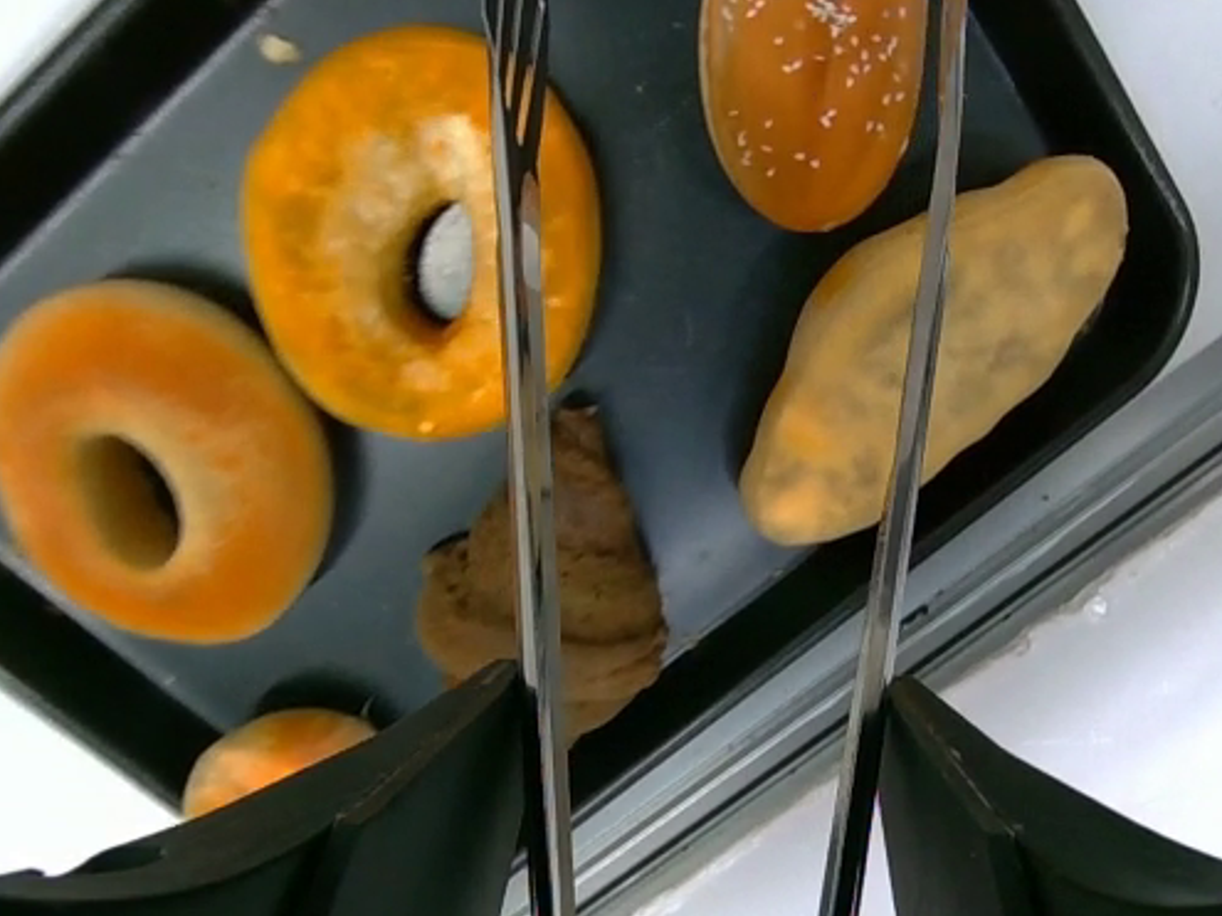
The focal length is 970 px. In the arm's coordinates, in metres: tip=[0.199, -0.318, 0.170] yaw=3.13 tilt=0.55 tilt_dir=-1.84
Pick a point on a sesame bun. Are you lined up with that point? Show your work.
Sesame bun: at (813, 62)
Going straight down, the gripper lands at: (641, 458)
Error right in the image: about 0.039 m
Error up in the image: about 0.101 m
Image right, in the arm's axes = (cos(yaw), sin(yaw)) = (cos(3.13), sin(3.13)) = (-1.000, 0.012)
Image up, in the arm's axes = (-sin(yaw), cos(yaw)) = (-0.012, -1.000)
Move = error right * image right + error up * image up = 0.039 * (-1.000, 0.012) + 0.101 * (-0.012, -1.000) = (-0.040, -0.101) m
New position = tip + move = (0.199, -0.318) + (-0.040, -0.101) = (0.159, -0.419) m
Length of the move = sqrt((-0.040)^2 + (-0.101)^2) = 0.109 m
Lined up (within 0.02 m)? 0.109 >= 0.02, so no
